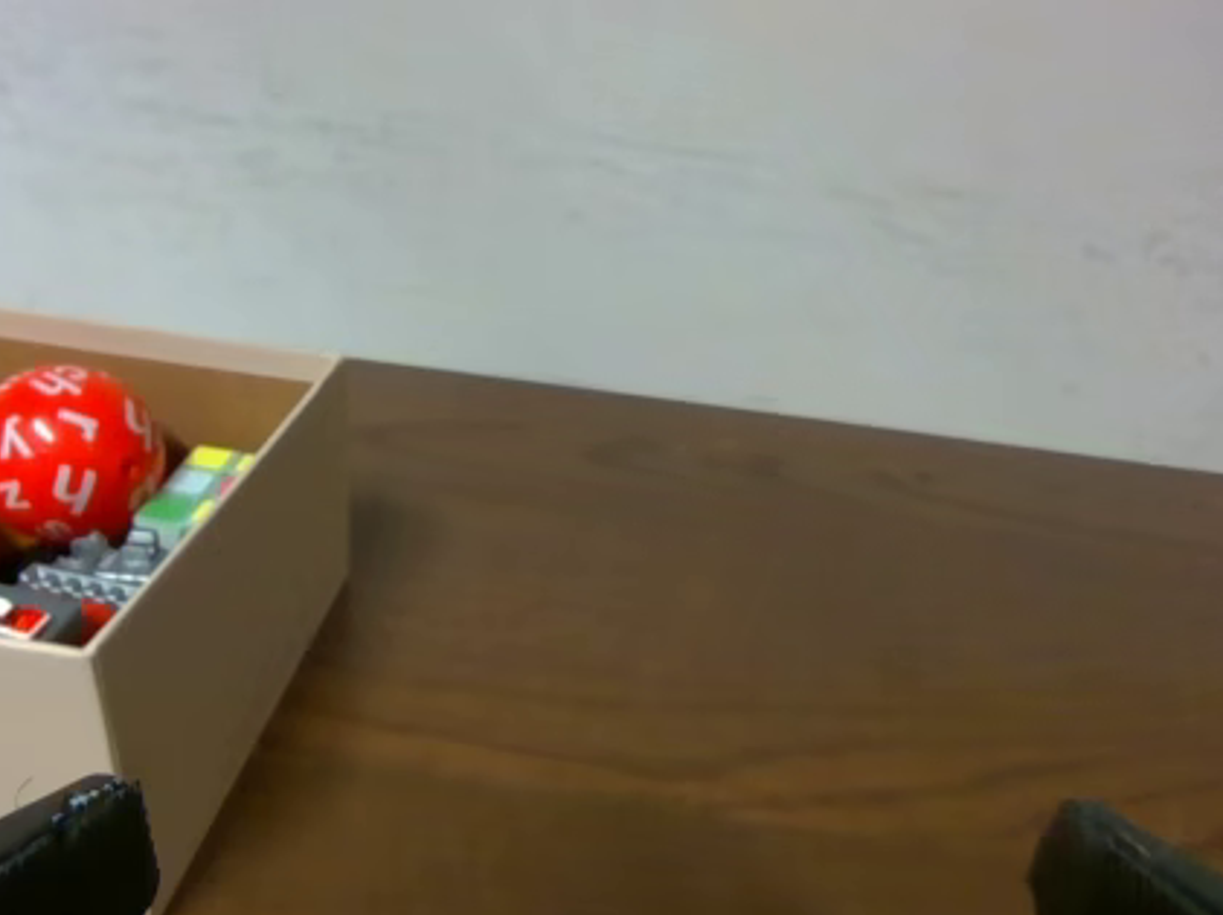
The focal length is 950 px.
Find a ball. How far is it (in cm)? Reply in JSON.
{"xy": [65, 448], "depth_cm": 31.3}
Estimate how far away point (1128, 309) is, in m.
0.573
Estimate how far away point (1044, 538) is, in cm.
52.0
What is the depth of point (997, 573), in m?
0.481
